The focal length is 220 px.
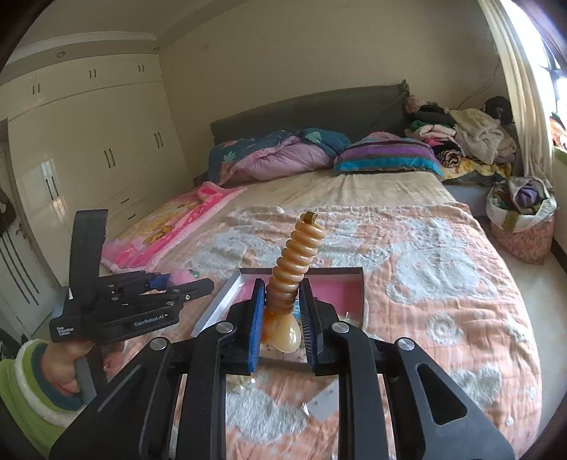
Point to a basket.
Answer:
[521, 219]

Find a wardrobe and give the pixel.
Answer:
(89, 159)

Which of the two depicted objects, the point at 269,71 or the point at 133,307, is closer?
the point at 133,307

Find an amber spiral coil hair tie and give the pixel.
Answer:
[296,255]

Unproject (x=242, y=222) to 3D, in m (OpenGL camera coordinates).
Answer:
(-0.159, 0.040, -0.866)

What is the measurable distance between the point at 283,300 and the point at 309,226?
4.4cm

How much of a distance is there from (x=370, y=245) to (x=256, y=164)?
1.060m

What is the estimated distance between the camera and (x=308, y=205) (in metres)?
0.905

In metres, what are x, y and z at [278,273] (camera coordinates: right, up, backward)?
(-0.002, -0.023, -0.121)

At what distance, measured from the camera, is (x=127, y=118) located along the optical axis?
74.24 inches

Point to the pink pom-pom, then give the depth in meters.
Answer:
[183, 275], 0.252 meters

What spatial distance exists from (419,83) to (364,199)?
1737 millimetres

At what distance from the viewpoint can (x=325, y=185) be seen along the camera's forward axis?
1074 millimetres

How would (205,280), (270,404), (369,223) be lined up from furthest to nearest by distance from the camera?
1. (369,223)
2. (270,404)
3. (205,280)

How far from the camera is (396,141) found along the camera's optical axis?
107.8cm

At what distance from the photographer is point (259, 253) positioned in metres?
0.634

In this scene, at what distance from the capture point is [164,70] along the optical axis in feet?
7.117

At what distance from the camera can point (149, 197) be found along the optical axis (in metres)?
2.322

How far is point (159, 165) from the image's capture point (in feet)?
7.991

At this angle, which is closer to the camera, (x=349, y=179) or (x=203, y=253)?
(x=203, y=253)

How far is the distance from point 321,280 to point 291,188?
79.8cm
